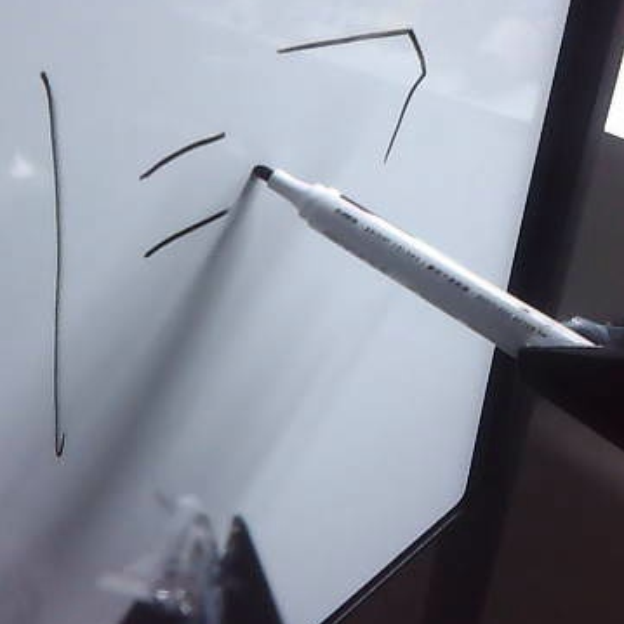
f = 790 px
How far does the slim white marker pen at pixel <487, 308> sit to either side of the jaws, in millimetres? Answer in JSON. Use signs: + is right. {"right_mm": 66}
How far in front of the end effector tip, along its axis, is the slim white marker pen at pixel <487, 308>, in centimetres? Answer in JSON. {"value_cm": 12.9}
